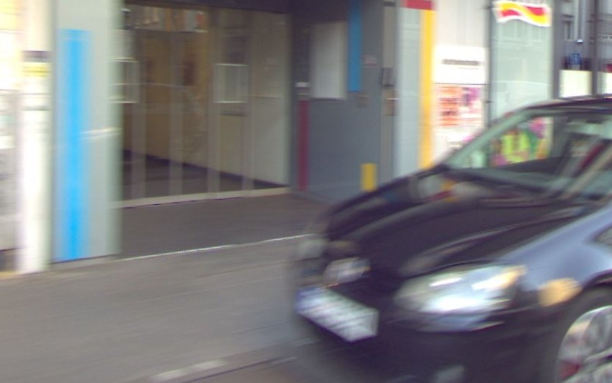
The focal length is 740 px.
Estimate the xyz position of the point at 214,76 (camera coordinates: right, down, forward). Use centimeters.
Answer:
(-106, -130, 879)

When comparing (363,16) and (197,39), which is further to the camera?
(197,39)

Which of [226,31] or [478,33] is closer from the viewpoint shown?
[478,33]

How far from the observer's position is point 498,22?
321 inches

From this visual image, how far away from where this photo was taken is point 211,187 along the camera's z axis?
380 inches

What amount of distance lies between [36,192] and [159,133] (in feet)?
24.5

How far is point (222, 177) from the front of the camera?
10776 mm

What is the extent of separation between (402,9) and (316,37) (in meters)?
1.54

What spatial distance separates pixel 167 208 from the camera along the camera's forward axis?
828cm

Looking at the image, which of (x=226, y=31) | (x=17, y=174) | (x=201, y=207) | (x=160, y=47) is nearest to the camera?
(x=17, y=174)

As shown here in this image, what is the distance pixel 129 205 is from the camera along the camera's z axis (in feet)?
27.7

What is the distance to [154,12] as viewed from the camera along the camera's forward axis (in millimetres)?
13018

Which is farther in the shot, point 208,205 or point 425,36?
point 208,205

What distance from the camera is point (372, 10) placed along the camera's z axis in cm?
773

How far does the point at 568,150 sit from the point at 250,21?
4.77 m

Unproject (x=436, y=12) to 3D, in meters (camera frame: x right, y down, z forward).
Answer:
(1.39, -1.82, 7.61)

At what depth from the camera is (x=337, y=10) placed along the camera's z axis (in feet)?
27.1

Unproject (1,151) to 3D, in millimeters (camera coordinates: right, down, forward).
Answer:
(-2160, -298, 5685)

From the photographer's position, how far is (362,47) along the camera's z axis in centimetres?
792

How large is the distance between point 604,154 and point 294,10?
16.5 feet

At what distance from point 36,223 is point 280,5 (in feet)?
14.3

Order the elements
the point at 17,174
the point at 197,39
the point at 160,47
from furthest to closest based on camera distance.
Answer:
the point at 160,47
the point at 197,39
the point at 17,174

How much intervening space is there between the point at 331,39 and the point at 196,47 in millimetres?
3774
